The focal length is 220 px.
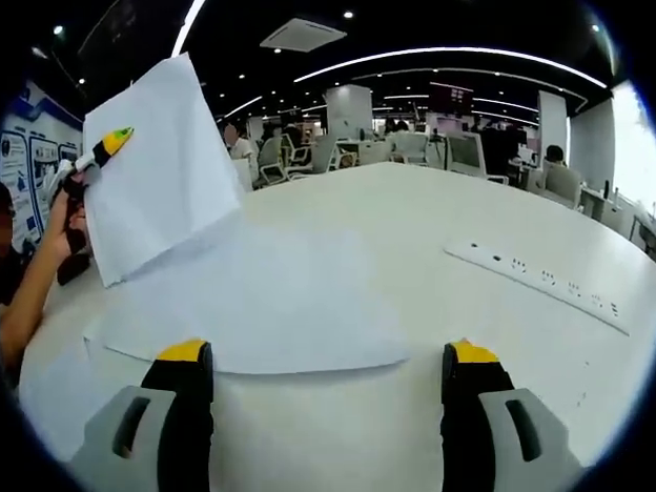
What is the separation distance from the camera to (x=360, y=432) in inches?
2.95

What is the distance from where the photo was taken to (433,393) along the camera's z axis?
0.287 feet

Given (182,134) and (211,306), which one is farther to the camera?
(182,134)

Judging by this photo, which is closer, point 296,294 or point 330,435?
point 330,435

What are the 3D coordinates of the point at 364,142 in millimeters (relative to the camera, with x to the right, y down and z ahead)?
(567, -1619, 3161)

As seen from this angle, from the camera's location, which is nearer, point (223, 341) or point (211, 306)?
point (223, 341)

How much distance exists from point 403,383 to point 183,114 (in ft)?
1.122

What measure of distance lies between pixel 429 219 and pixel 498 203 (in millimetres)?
236

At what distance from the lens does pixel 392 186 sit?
470mm

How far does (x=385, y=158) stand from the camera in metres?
3.249

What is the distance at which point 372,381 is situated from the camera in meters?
0.101

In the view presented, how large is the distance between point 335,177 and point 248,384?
56.6 centimetres

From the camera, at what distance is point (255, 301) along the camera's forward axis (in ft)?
0.541

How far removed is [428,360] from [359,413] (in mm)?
52

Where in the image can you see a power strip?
(537, 273)

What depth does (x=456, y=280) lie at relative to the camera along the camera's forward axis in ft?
0.556

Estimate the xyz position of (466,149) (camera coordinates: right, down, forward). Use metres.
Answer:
(1.197, -0.835, 1.512)

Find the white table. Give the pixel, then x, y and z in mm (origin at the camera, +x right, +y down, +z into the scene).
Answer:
(432, 233), at (130, -15, 253)

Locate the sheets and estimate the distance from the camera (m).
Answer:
(164,161), 0.194 m

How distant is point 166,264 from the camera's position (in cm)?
22.1
